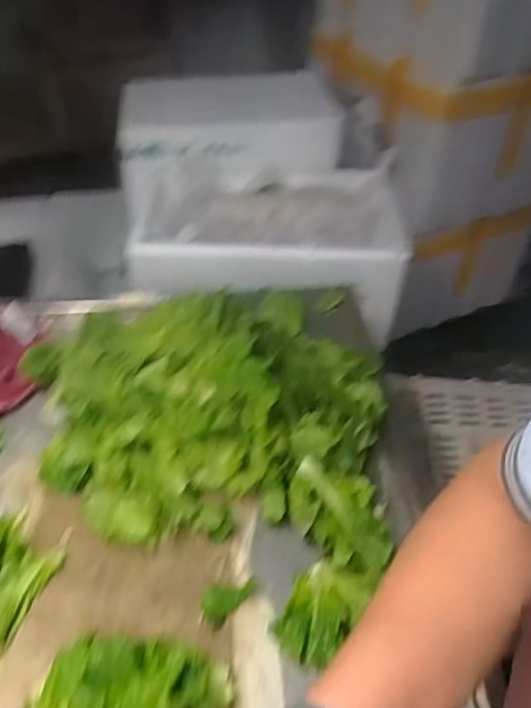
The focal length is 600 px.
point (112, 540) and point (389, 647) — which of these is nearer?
point (389, 647)

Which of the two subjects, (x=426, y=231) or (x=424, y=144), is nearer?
(x=424, y=144)

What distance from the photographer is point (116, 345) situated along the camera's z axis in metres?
0.687

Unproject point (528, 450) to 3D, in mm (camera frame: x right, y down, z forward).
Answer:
(137, 52, 326)

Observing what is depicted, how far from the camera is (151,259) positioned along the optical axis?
3.168ft

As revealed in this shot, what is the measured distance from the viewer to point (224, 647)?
44.8cm

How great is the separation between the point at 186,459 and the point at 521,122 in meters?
1.209

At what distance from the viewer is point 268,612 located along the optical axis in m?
0.465

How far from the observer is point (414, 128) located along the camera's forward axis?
1381 mm

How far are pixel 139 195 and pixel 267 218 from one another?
27.6cm

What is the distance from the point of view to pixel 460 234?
1676 mm

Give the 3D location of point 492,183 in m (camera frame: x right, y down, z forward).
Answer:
(0.535, -0.398, 1.553)

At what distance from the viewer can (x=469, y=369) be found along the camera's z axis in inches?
82.47

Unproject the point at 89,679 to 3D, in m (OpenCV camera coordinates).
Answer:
(-0.122, 0.226, 0.388)

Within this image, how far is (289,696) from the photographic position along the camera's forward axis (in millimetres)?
425

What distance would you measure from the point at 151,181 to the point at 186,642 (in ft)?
2.868

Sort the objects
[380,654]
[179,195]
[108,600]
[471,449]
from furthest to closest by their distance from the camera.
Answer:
[179,195] → [471,449] → [108,600] → [380,654]

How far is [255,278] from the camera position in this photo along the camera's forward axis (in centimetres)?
101.0

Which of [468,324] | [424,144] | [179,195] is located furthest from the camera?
[468,324]

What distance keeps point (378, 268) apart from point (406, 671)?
0.749 meters

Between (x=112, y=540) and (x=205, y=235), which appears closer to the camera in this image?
(x=112, y=540)

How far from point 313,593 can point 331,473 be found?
0.113 m

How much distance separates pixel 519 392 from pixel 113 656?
2.739ft
